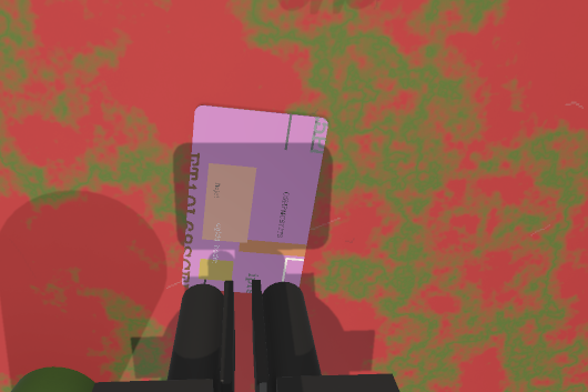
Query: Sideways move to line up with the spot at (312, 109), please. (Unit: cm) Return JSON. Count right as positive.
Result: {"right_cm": 2.9}
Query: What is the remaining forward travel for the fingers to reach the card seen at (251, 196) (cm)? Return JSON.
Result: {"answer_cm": 6.8}
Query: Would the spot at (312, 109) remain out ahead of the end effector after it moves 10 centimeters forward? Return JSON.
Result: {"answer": false}
